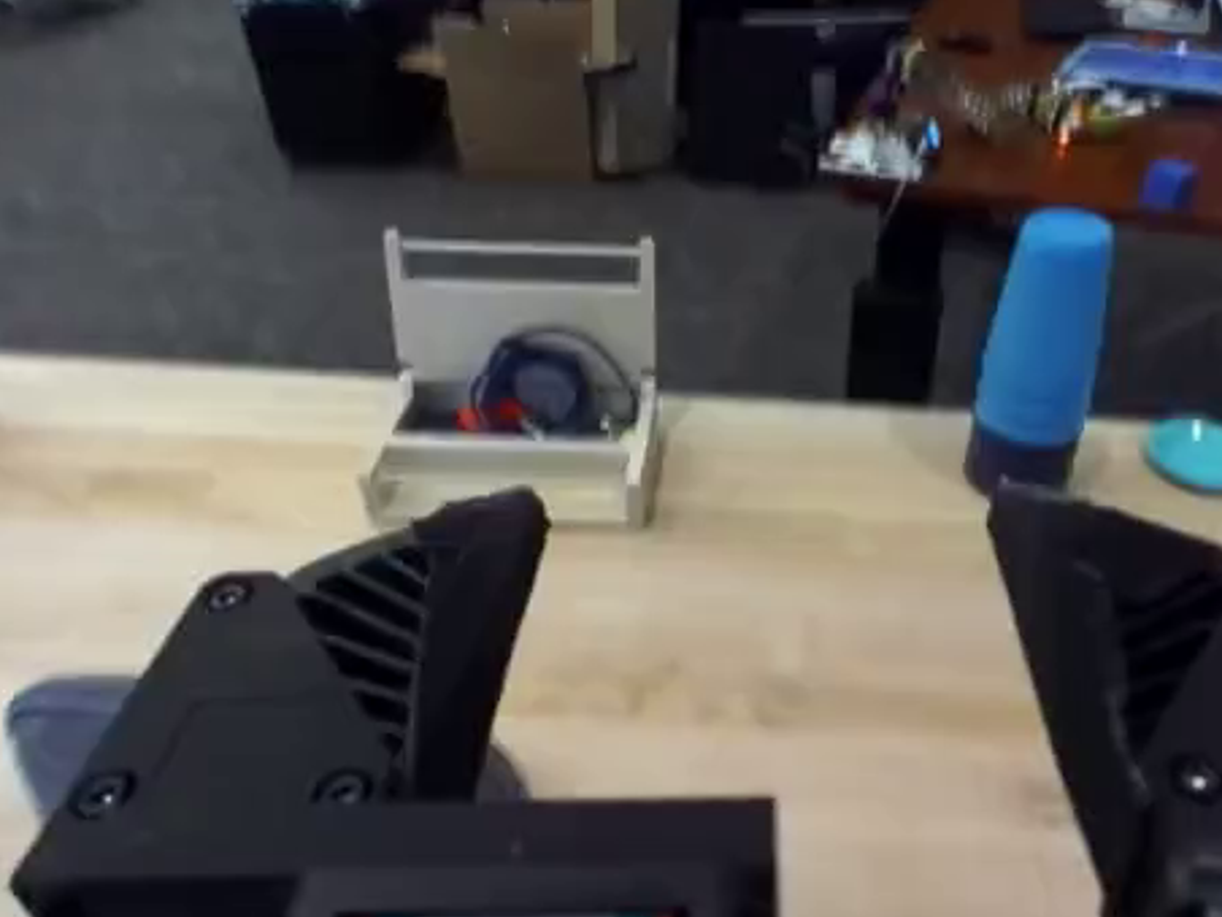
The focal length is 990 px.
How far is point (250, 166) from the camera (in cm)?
340.1
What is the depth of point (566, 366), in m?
0.690
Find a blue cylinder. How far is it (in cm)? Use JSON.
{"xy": [1047, 331], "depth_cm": 61.1}
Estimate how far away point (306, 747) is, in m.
0.112
